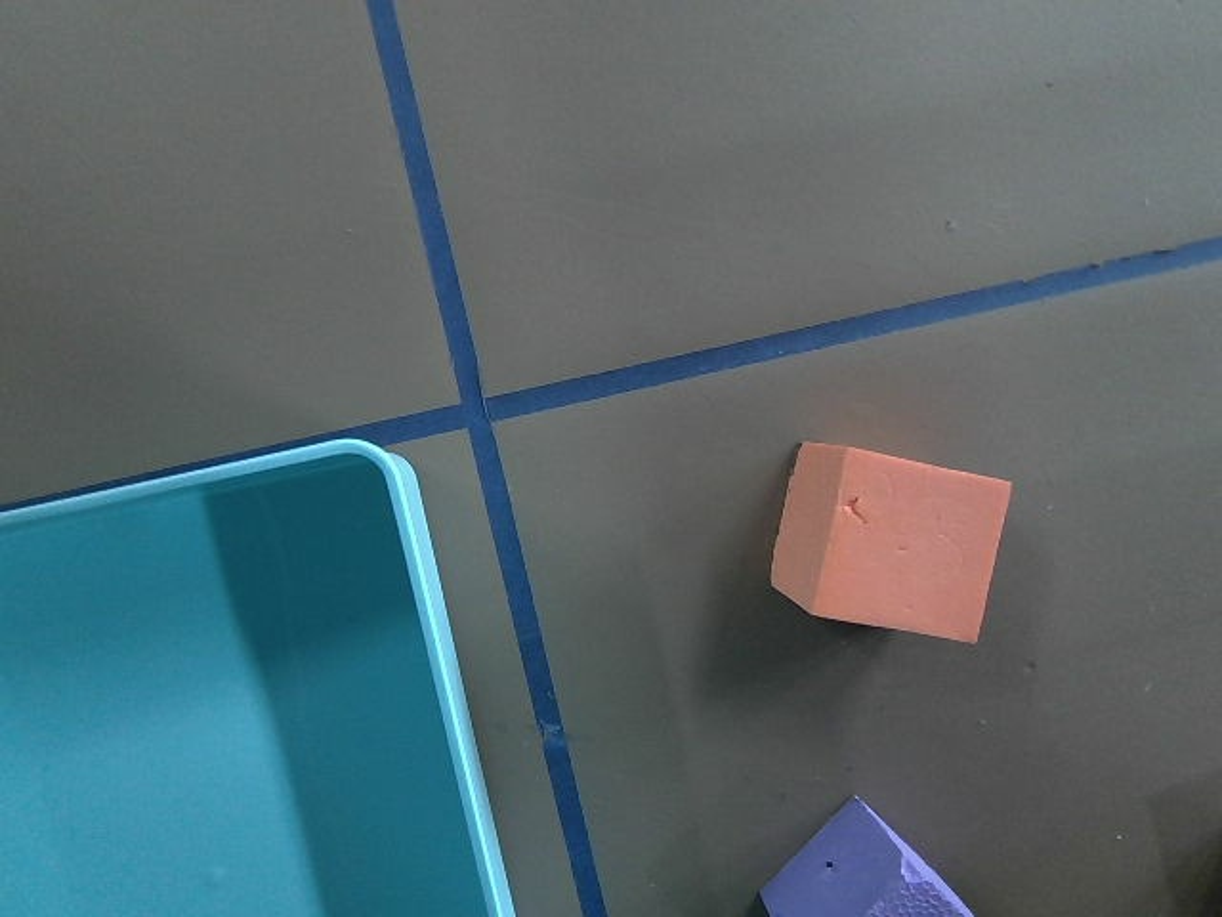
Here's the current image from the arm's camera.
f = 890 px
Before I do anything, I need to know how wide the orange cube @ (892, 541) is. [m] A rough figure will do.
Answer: 0.08 metres
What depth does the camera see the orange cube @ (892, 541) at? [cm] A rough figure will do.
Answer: 31 centimetres
